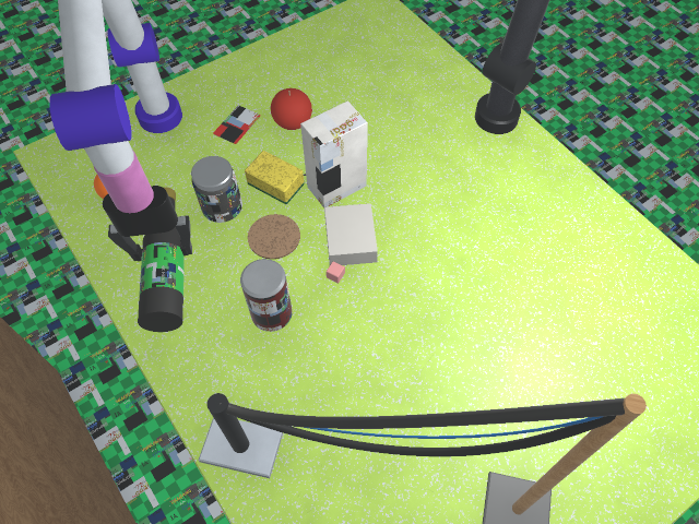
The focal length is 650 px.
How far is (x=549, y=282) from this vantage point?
1083mm

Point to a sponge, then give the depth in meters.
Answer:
(274, 177), 1.152 meters

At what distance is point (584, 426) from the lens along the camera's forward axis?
22.27 inches

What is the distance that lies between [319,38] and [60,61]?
151.2cm

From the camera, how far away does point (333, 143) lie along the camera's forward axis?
1.04m

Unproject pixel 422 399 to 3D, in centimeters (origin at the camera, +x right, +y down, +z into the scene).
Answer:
(11.0, 20.7, 98.2)

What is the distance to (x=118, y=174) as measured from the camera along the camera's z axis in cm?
79.3

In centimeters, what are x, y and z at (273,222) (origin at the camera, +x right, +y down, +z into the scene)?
(-13.3, -7.0, 114.6)

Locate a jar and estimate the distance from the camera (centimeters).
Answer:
(216,189), 107.1 centimeters

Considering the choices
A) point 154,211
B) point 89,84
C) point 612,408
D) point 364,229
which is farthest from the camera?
point 364,229

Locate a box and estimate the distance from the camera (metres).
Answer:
(335,153), 1.059 metres

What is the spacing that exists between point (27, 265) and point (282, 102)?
122.3 centimetres

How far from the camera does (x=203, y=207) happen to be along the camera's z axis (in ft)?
3.68

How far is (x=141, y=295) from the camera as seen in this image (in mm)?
920

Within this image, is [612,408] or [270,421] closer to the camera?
[612,408]

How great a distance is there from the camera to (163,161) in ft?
4.02

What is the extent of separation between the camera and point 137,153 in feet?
4.05

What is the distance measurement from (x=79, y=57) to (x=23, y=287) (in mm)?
1446

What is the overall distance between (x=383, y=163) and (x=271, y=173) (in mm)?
213

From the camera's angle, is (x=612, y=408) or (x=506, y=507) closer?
(x=612, y=408)
